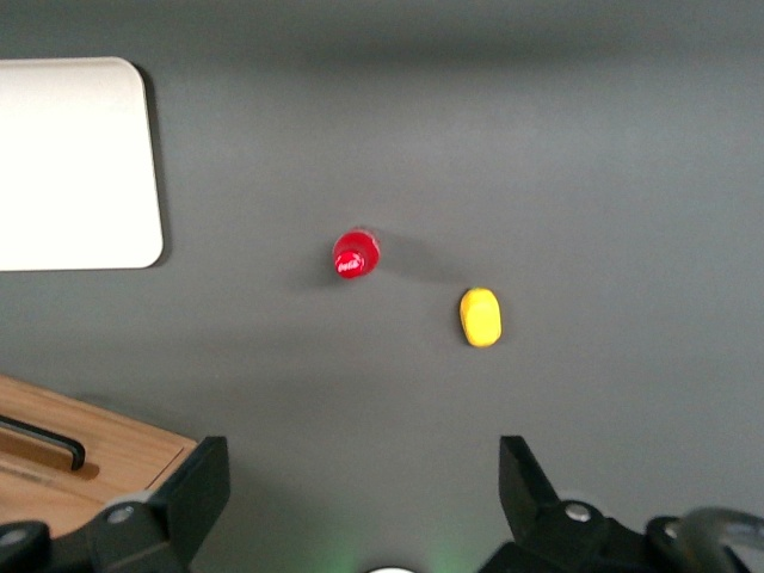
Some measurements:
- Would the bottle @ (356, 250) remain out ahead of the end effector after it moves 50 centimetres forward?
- Nope
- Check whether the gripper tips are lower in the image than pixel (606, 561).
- Nope.
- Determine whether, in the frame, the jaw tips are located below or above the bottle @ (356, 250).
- In the frame, the jaw tips are below the bottle @ (356, 250).
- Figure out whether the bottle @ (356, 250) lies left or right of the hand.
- Looks like left.
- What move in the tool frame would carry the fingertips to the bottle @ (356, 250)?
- It's 2.3 centimetres to the left, 5.1 centimetres up and 30.6 centimetres forward.
